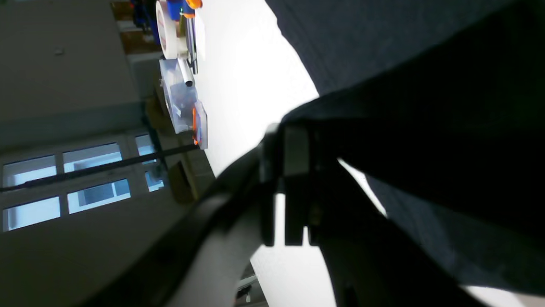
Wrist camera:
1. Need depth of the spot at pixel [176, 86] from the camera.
approximately 68.6 cm
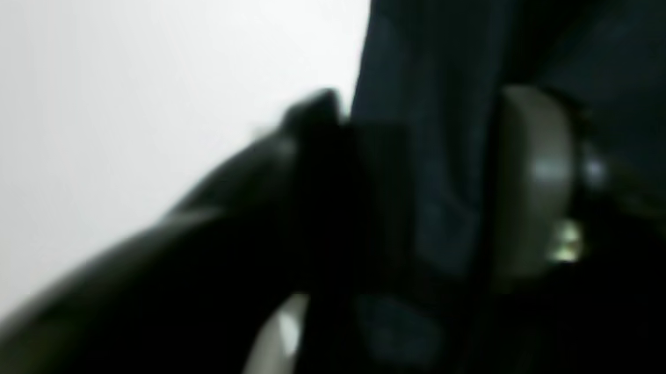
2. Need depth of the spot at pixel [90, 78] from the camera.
approximately 12.5 cm
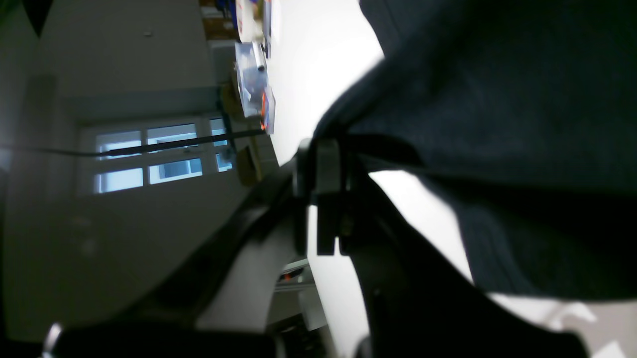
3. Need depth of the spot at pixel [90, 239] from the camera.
approximately 191.1 cm
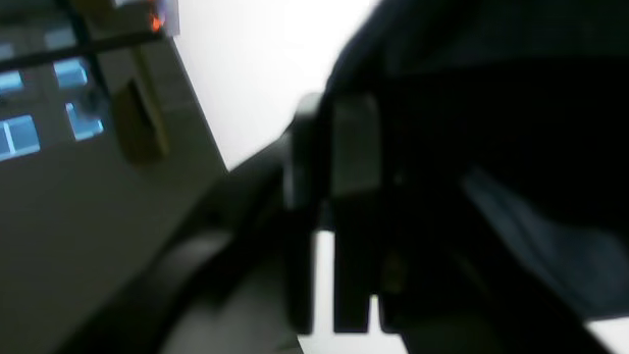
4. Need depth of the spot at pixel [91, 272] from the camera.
approximately 205.6 cm
